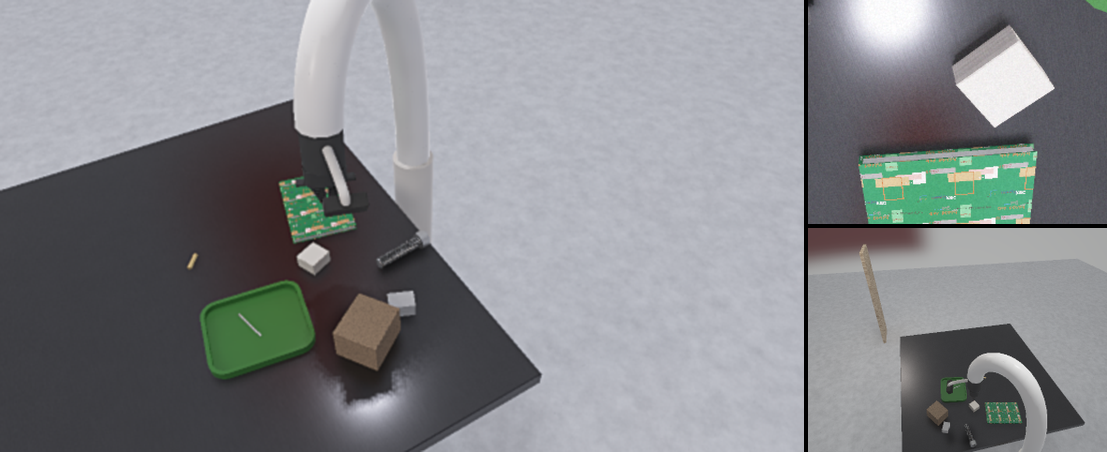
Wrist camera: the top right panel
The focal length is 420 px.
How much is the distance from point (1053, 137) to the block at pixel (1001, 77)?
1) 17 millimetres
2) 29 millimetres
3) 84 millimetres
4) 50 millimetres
3
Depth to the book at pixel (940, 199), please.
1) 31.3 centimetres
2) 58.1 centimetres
1
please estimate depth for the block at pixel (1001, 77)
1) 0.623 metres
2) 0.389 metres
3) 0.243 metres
3
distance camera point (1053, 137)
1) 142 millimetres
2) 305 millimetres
2
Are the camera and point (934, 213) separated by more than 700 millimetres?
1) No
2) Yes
1
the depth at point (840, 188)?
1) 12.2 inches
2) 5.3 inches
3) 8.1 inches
1
